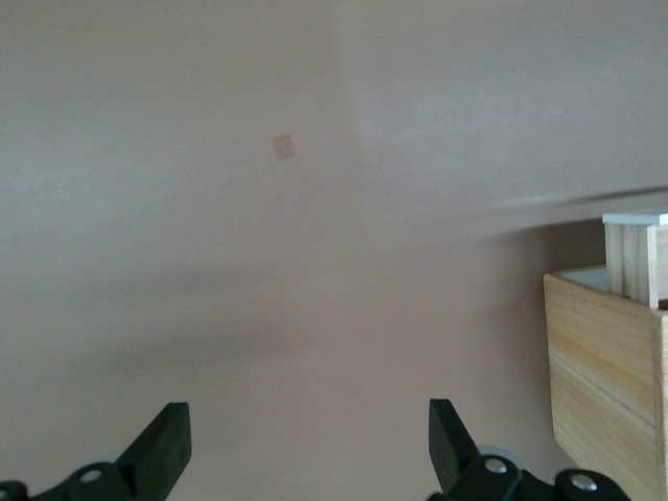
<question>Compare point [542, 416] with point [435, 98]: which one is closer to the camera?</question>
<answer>In the comparison between point [542, 416] and point [435, 98], the closer to the camera is point [435, 98].</answer>
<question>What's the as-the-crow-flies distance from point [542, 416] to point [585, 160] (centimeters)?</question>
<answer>distance from point [542, 416] to point [585, 160] is roughly 37.6 cm</answer>
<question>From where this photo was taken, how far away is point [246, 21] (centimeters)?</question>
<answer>From the viewpoint of this photo, point [246, 21] is 49.5 cm away.</answer>
